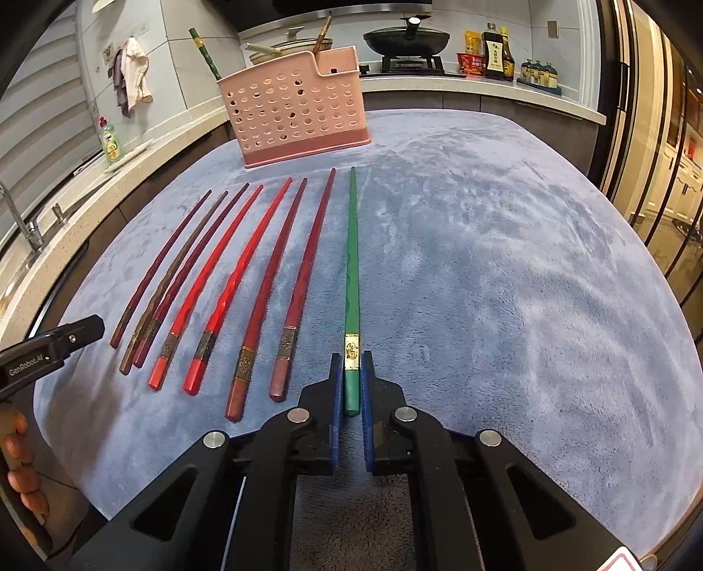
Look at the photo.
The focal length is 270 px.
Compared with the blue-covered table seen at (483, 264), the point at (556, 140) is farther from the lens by 47.3 centimetres.
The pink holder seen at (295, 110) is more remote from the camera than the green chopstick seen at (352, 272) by 11.8 centimetres.
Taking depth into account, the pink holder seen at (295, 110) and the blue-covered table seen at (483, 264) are 29.4 centimetres apart.
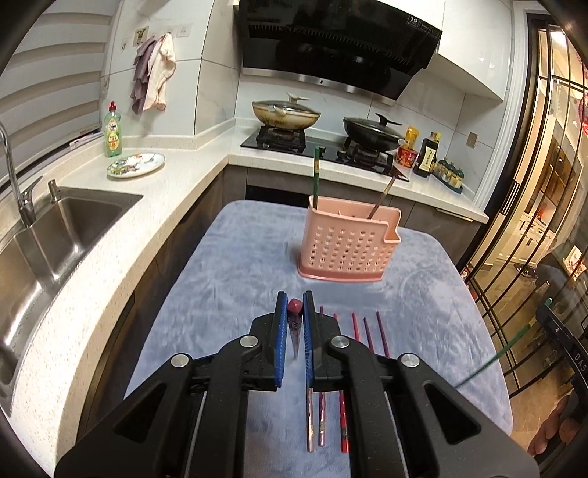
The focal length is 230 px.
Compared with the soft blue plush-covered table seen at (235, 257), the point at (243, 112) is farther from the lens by 73.3 centimetres.
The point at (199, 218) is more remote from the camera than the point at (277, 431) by 41.9 centimetres.
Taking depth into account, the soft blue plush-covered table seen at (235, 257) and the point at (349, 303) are 24.2 centimetres apart.
